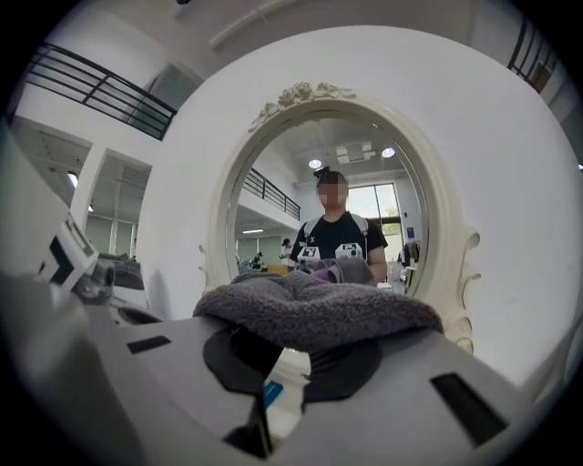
Tell me how far it is between the spot at pixel [336, 228] and the spot at pixel [415, 294]. (in cm) Reply in plain English.
=> approx 60.2 cm
Tell me how far it is between the spot at pixel [278, 133] and the spot at pixel [211, 194]. (in cm) Reply in plain English.
=> approx 27.7 cm
Tell me how far it is between the spot at pixel [329, 111] and the spot at pixel [209, 288]. (in cm) Reply in plain English.
=> approx 57.5 cm
How far off is the spot at pixel [209, 288] from whoever took this picture, in cm? Reply in plain English.
=> 32.5 cm from the camera.
How far back from the lens is the spot at pixel [415, 294], in cm? Reply in plain English.
=> Depth: 16.2 cm.
depth of the spot at pixel [336, 228] relative to the spot at pixel [278, 133], how much more
(in cm) Reply in plain English.
=> By about 37.9 cm.
